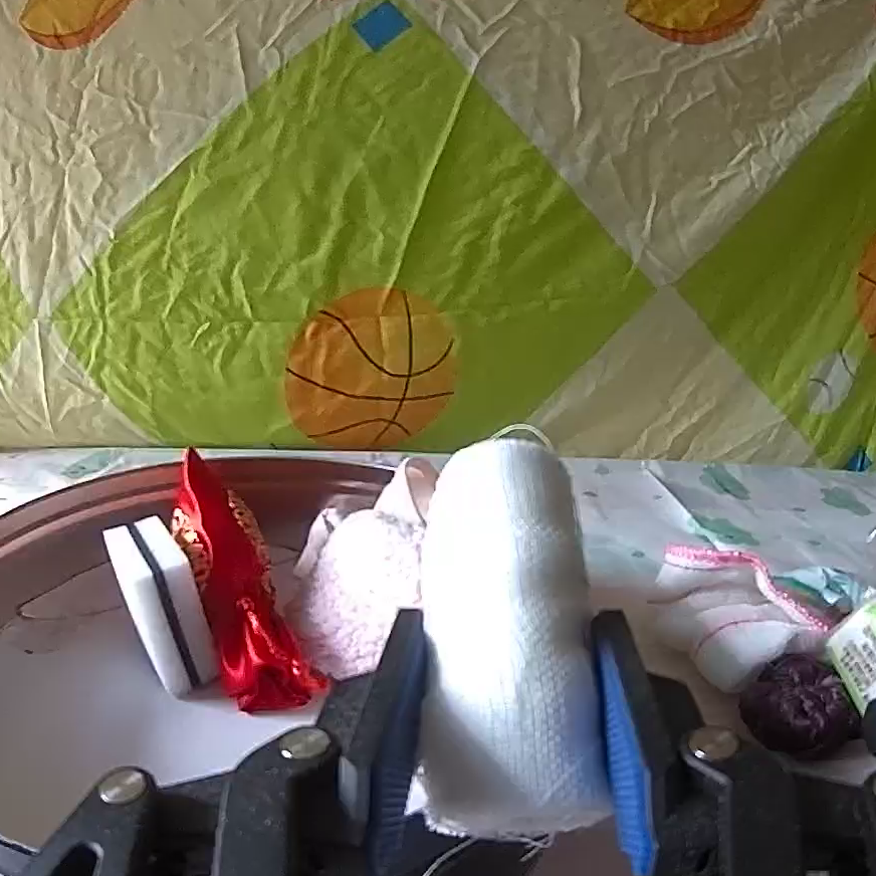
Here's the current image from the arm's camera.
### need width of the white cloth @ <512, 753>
2.8 cm

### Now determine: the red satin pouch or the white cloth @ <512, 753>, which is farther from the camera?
the red satin pouch

